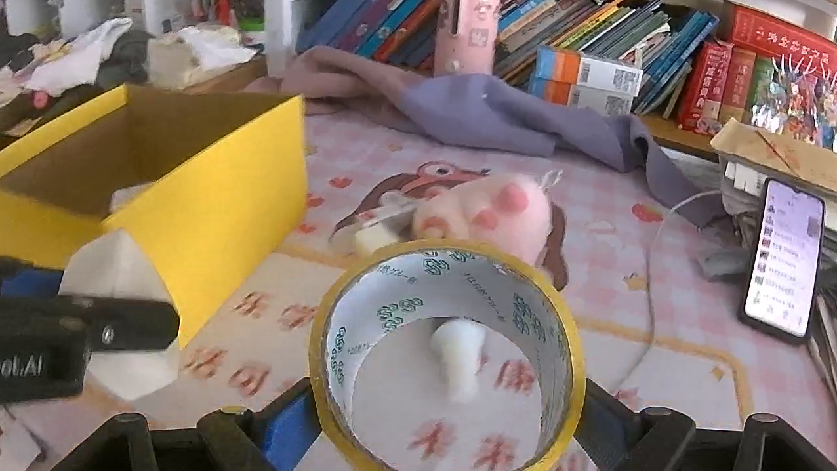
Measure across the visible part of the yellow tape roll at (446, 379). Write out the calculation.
Real size ≈ 6.9 cm
Edge pixels: (311, 381), (585, 381)
Size in pixels = 585 − 311 = 274 px
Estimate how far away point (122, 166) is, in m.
0.442
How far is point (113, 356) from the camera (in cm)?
13.4
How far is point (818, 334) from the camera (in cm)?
34.3
